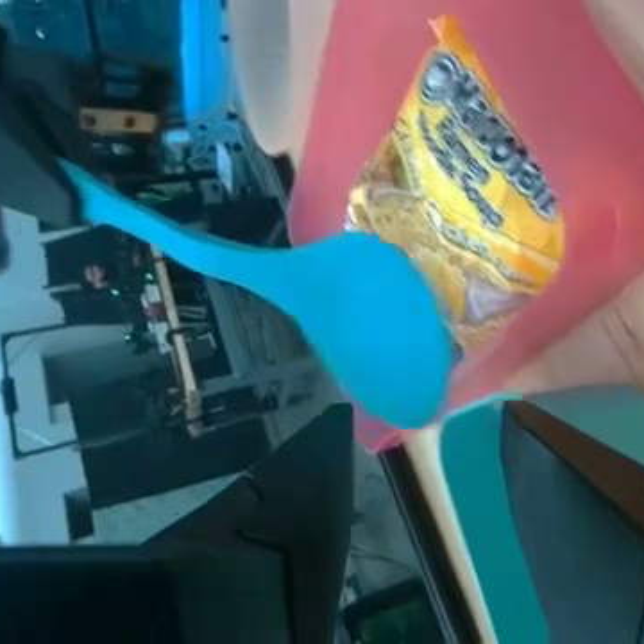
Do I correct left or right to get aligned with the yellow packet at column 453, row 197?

right

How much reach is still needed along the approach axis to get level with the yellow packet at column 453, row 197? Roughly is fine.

7in

